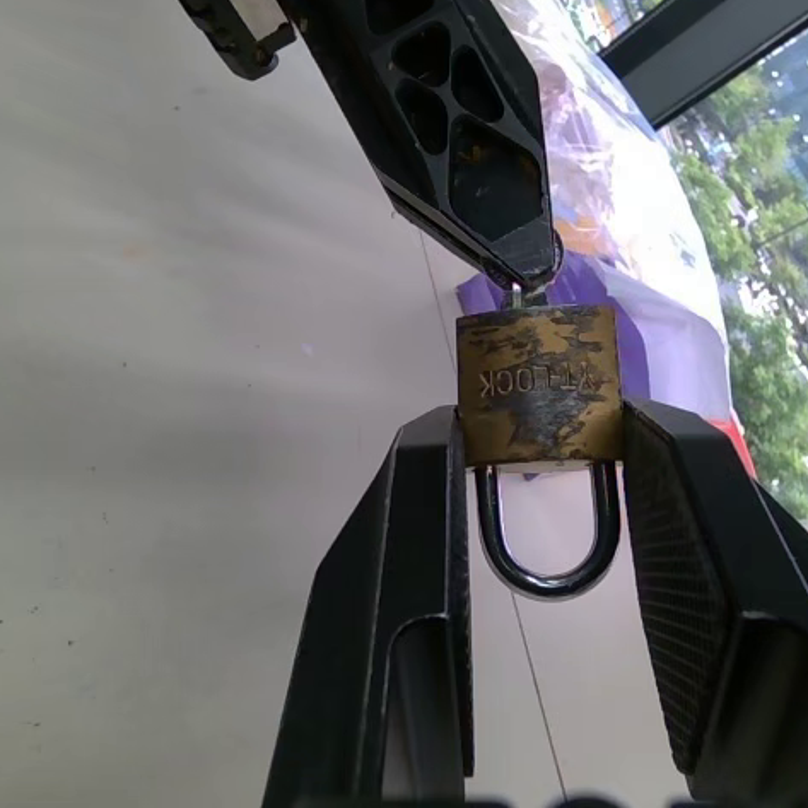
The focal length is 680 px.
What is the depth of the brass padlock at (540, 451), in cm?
10.3
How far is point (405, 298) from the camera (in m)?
0.344
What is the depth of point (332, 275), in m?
0.310
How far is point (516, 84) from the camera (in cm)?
10.4
